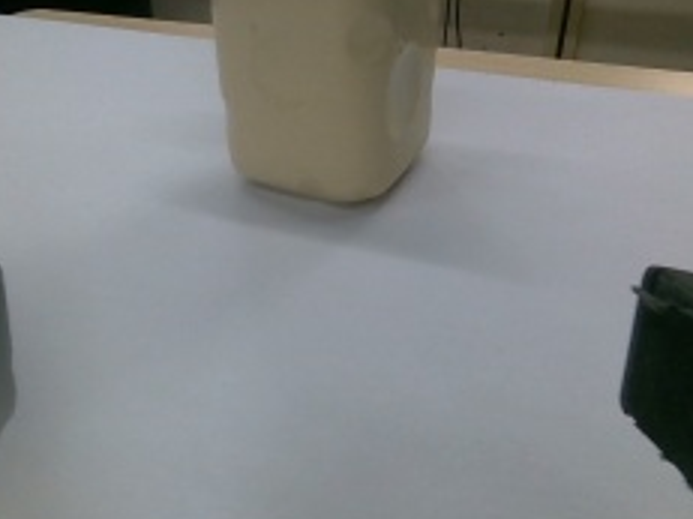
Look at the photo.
Q: Looking at this photo, would you say the spot at (40,49) is nearer to the camera than the spot at (16,163)? Format: JSON
A: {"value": false}
Q: Checking: how far is the spot at (619,481) from the spot at (40,49), in centimetres? Format: JSON
A: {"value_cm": 51.1}
Q: When you look at this picture and think about how far things are from the camera, which would you say is nearer, the spot at (667,205) or the spot at (34,478)? Format: JSON
A: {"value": "spot at (34,478)"}
Q: Tell me the distance from the camera to the spot at (619,481). I need it in centimetres. Format: JSON
A: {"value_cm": 18.4}
